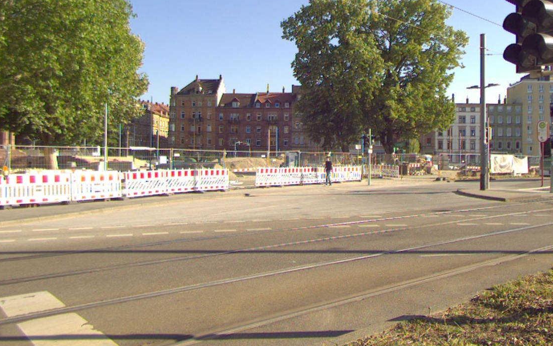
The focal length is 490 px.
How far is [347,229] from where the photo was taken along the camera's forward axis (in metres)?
10.0

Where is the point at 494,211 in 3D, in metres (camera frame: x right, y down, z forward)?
(6.11, 1.03, 13.45)

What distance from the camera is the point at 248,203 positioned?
15.7 meters

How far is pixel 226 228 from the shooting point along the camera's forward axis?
10.0 meters

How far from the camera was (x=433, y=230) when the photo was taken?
9855 millimetres

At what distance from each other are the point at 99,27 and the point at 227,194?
49.3ft

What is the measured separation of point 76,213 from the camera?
1366cm

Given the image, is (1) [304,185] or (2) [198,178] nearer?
(2) [198,178]

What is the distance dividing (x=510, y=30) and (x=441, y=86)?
178 ft

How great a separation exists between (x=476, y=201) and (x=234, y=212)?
829 centimetres

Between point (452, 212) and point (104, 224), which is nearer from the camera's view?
point (104, 224)

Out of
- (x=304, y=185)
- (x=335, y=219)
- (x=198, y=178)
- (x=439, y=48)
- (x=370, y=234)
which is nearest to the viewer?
(x=370, y=234)

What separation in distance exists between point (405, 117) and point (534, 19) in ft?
173

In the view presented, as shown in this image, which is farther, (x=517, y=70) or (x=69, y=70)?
(x=69, y=70)

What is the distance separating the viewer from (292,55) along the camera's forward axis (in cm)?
5961

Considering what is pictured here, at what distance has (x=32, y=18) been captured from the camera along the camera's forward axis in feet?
87.2

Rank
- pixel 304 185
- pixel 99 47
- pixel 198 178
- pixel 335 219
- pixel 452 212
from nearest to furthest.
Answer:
pixel 335 219 < pixel 452 212 < pixel 198 178 < pixel 304 185 < pixel 99 47

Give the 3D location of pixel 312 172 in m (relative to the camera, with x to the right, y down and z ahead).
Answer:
(2.39, -0.06, 31.63)

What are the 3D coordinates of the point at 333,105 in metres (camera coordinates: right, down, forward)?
(6.18, -6.91, 52.06)

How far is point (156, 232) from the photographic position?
9772 mm

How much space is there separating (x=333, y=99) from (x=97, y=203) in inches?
1628

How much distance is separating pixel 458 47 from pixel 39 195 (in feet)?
176

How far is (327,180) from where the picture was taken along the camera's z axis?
30.5 m
